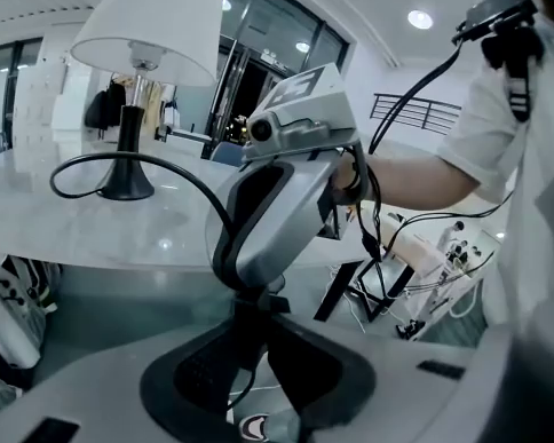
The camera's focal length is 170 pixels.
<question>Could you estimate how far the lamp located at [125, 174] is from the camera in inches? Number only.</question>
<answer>7.7</answer>
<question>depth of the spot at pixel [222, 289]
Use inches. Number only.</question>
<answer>40.2</answer>
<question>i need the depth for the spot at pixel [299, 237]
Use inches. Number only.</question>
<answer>3.5</answer>
